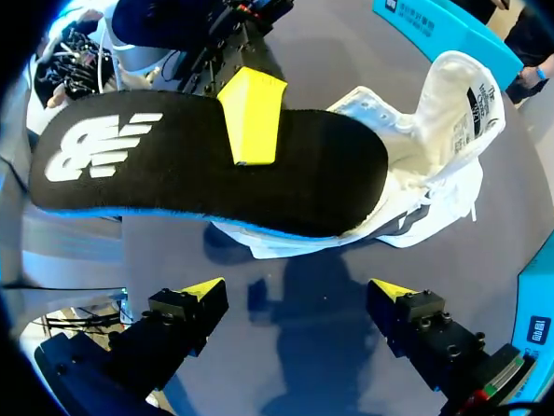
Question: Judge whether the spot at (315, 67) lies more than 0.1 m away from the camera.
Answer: Yep

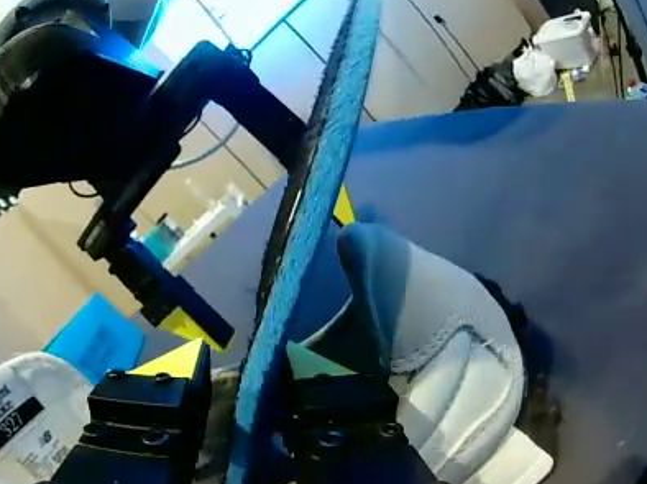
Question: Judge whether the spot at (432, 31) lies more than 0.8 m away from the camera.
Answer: Yep

